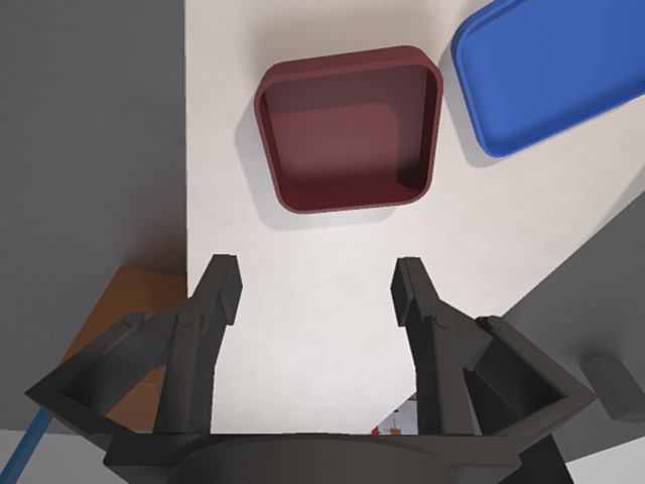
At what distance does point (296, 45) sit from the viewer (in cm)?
30.5

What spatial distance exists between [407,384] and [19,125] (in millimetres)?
1602

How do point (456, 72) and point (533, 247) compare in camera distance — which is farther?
point (533, 247)

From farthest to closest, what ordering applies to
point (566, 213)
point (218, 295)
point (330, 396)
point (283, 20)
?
point (330, 396) → point (566, 213) → point (283, 20) → point (218, 295)

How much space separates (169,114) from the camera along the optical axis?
1172mm

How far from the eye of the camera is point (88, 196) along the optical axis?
1.416m

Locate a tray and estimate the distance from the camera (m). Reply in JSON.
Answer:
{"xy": [351, 128], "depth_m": 0.357}

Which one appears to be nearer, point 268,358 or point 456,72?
point 456,72

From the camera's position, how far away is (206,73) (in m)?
0.321

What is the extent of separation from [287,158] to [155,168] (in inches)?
45.57

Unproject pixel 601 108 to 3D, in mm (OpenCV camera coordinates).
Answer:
(284, -136, 330)

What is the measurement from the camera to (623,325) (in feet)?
6.892

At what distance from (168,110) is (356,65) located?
3.632 ft

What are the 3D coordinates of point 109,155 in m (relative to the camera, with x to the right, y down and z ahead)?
(-0.847, -0.342, 1.284)

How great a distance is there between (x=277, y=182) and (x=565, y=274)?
1986mm

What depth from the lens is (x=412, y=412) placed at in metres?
1.441

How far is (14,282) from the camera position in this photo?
1.817 metres

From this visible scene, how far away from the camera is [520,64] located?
1.026 feet
